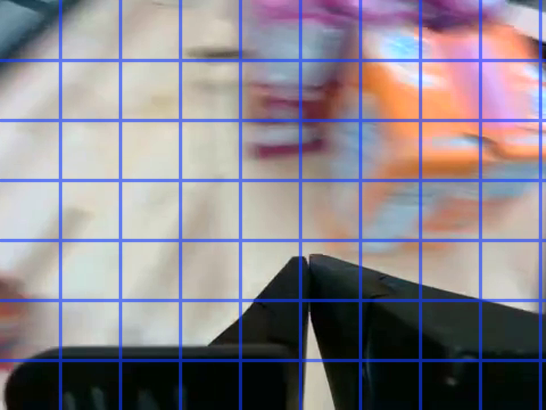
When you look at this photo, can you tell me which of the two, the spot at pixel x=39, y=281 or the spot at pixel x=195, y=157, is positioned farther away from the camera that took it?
The spot at pixel x=195, y=157.
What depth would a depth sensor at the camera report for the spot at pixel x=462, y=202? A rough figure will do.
8 in.
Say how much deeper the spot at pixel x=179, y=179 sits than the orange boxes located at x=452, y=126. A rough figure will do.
11 in.
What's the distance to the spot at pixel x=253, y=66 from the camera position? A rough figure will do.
8 in.
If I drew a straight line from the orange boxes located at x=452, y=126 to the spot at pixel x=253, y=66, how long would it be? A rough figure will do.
4 in.
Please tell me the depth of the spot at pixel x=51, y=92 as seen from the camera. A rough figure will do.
19 in.
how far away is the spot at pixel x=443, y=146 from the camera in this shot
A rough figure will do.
6 in.
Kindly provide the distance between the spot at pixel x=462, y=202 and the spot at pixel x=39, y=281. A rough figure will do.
15 in.
